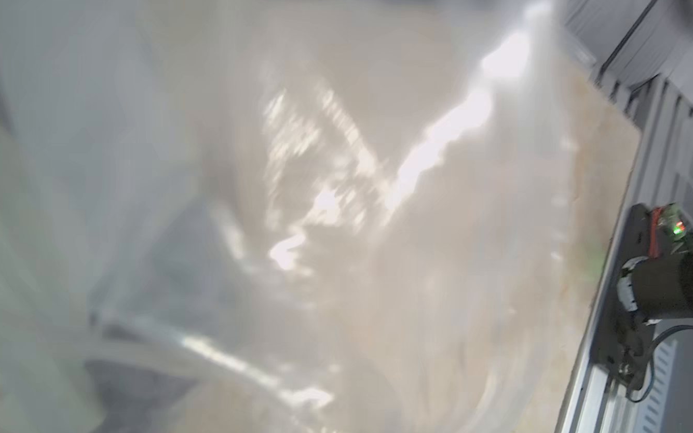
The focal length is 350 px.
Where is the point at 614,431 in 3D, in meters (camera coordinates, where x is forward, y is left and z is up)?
(0.304, -0.272, -0.204)

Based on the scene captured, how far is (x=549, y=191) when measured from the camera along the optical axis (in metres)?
0.361

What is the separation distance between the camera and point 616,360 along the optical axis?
1.042ft

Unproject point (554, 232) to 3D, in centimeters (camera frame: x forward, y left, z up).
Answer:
(34.9, -22.5, -1.6)

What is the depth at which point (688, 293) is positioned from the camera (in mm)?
278

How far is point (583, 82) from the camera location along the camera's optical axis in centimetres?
42.2

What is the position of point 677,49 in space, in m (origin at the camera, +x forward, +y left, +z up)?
(0.437, -0.449, 0.214)

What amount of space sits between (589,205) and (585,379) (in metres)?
0.182

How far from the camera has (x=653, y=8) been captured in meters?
0.418

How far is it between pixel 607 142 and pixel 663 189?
0.103 metres

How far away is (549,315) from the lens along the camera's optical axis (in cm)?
32.2

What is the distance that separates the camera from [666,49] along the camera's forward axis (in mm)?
439

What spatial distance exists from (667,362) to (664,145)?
27.1cm

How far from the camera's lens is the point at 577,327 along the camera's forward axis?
32.8cm

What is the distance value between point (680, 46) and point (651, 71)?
0.126ft

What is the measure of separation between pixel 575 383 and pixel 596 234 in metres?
0.160

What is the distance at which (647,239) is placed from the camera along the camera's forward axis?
370mm
